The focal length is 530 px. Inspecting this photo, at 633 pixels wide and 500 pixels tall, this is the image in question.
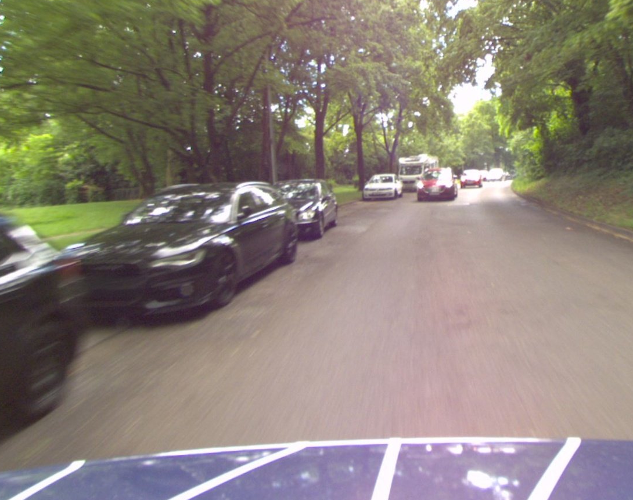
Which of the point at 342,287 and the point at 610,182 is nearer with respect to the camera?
the point at 342,287

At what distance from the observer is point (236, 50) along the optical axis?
14576 mm

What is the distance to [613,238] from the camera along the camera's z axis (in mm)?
10444

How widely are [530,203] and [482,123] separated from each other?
5887cm

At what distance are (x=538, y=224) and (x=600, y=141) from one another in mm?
8775

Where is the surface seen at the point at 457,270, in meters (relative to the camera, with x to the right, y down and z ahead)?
(2.28, 0.32, 8.24)

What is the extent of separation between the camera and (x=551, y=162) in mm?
25790

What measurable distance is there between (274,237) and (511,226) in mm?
7838

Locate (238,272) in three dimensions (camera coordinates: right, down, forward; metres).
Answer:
(-0.95, 0.27, 7.31)

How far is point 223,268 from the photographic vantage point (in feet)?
21.2

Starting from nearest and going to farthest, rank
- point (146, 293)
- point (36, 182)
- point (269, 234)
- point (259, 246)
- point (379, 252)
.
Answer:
1. point (146, 293)
2. point (259, 246)
3. point (269, 234)
4. point (379, 252)
5. point (36, 182)

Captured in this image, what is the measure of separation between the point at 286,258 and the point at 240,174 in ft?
114

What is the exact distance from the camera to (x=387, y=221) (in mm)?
17103

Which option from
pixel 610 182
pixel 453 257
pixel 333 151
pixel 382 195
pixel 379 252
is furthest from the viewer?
pixel 333 151

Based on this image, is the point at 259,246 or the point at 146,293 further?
the point at 259,246

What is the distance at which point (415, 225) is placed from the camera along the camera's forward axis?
1496cm

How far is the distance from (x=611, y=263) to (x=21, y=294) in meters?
7.82

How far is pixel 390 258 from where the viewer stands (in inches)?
370

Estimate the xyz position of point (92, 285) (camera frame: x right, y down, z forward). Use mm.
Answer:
(-2178, 320, 5842)

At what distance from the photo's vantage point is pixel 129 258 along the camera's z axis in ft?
19.7

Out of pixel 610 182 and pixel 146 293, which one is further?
pixel 610 182

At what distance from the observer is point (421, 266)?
8711 mm

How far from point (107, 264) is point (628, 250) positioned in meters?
8.32
